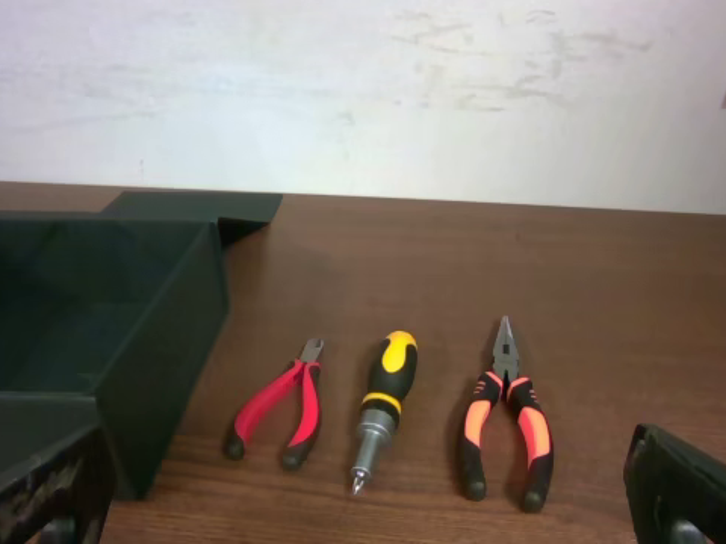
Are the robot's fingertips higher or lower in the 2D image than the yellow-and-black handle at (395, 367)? Lower.
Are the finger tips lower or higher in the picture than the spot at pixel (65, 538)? Higher.
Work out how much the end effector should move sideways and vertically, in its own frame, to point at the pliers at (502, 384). 8.3 centimeters to the right and 13.1 centimeters down.
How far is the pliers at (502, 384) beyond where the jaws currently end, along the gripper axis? 19.1 centimeters.
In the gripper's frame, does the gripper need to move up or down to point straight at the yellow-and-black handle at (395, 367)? Down.
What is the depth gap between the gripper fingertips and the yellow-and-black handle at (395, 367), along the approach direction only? 18.8 centimeters.
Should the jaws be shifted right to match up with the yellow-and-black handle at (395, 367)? Yes.
